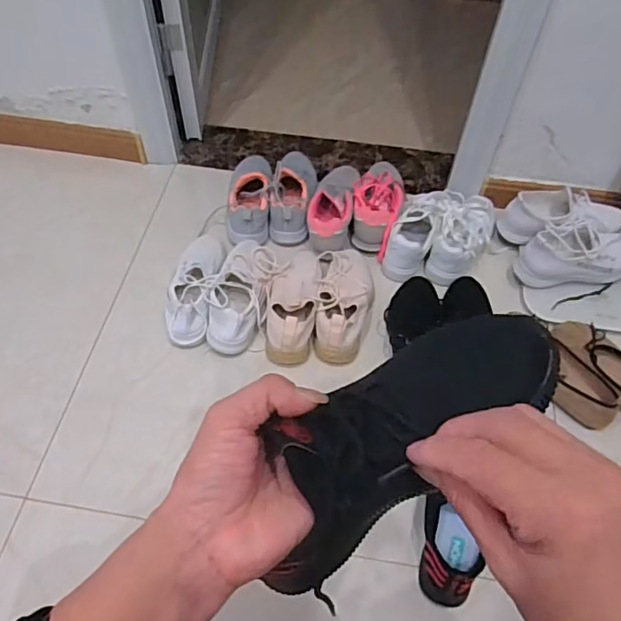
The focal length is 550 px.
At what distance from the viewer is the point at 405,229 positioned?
3.710ft

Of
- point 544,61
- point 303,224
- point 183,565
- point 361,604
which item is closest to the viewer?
point 183,565

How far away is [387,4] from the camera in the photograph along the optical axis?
176.3 centimetres

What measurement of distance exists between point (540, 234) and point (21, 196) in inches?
42.68

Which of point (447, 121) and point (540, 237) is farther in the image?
point (447, 121)

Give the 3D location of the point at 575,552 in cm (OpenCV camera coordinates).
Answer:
(9.9, 9.0, 20.6)

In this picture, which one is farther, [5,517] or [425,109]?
[425,109]

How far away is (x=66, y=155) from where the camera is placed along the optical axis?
4.131 ft

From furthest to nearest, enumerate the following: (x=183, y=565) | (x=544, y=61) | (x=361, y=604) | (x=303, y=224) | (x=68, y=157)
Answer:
(x=68, y=157) > (x=303, y=224) > (x=544, y=61) > (x=361, y=604) > (x=183, y=565)

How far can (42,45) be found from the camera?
1.997 m

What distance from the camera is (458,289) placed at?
1.042m

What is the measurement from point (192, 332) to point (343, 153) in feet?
1.885

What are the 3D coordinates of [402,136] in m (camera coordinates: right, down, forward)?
(0.228, -0.433, 1.371)

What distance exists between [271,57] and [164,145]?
1.779 feet

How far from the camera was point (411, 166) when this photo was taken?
124.3 centimetres

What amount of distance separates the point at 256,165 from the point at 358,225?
0.290m

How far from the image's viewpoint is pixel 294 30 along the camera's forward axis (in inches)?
65.35

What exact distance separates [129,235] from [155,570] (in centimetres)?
97.5

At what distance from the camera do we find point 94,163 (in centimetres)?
124.6

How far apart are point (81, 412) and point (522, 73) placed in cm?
95.0

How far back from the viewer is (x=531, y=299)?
103.5cm

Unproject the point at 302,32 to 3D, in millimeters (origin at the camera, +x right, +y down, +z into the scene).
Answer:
(-25, -838, 1659)

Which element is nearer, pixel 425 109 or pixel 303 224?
pixel 303 224
